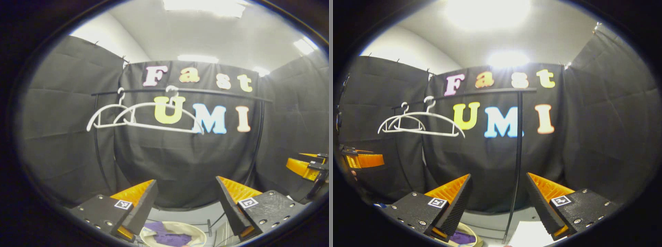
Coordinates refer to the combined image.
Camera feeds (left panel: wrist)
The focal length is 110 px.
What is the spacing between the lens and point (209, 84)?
3.138ft

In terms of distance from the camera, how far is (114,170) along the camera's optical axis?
1054mm

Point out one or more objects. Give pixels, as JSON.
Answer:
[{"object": "cream laundry hamper", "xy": [199, 233]}, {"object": "black rail", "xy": [203, 90]}, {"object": "purple clothes", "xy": [168, 237]}]

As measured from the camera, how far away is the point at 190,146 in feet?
3.029

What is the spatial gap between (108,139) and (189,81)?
1139 mm

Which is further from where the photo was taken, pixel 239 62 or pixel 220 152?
pixel 239 62

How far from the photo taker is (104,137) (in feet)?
3.423

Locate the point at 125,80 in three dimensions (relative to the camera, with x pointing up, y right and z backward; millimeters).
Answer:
(586, -492, -1195)

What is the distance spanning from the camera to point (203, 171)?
86.0cm

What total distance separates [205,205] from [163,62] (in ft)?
6.659

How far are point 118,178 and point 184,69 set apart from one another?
1622 millimetres

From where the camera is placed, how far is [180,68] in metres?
1.111

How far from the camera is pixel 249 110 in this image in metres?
0.845

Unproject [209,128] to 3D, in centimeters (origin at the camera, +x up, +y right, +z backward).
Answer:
(-4.8, 41.4, -94.6)

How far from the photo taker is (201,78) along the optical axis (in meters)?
1.003

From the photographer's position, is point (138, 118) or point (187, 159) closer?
point (187, 159)

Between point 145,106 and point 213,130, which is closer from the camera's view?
point 213,130

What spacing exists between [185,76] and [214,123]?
0.648 metres
